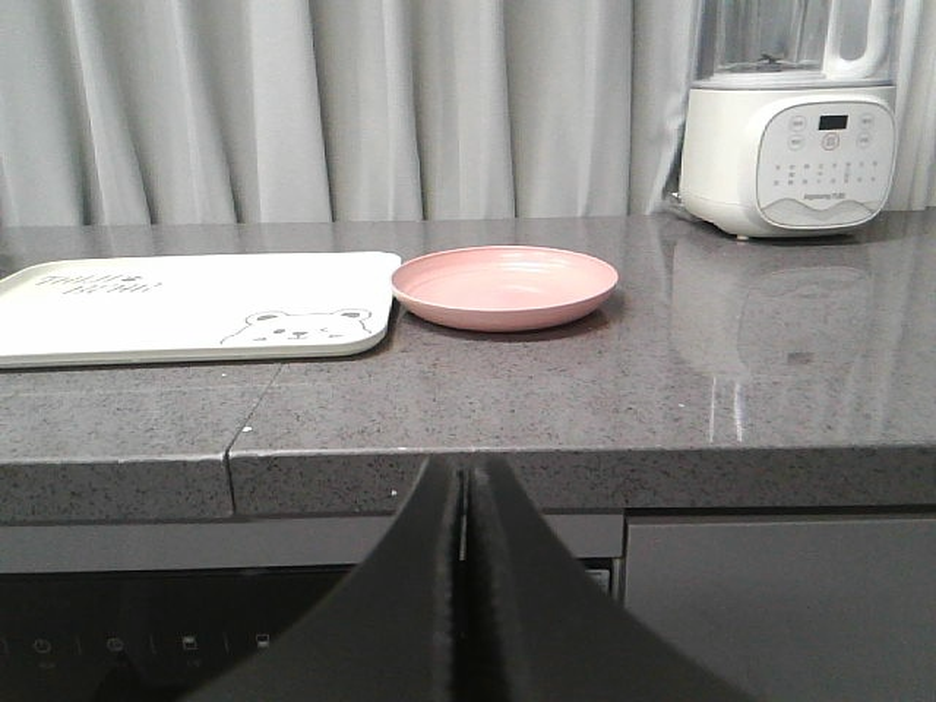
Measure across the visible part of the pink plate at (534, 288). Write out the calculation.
Actual size ≈ 18.6 cm
Edge pixels: (394, 288), (612, 288)
Apparent size = 612 - 394 = 218 px
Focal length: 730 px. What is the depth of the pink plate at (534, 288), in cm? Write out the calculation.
Distance = focal length · actual size / apparent size = 730 · 18.6 / 218 = 62.3 cm
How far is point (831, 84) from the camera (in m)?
0.76
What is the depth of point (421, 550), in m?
0.09
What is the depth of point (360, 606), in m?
0.07
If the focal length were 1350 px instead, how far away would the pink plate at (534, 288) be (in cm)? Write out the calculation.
Distance = focal length · actual size / apparent size = 1350 · 18.6 / 218 = 115.2 cm
